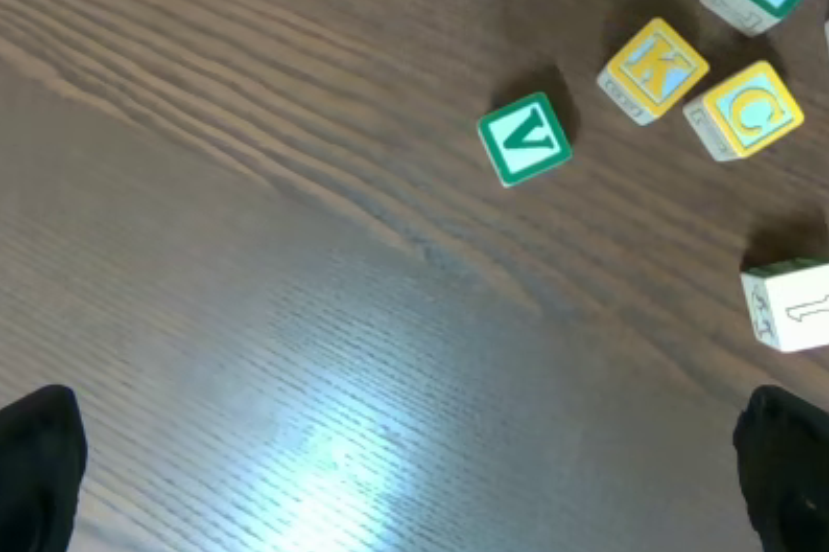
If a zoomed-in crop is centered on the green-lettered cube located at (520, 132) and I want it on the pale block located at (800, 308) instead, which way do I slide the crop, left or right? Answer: right
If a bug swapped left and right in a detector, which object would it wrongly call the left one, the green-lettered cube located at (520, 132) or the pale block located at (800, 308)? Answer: the pale block
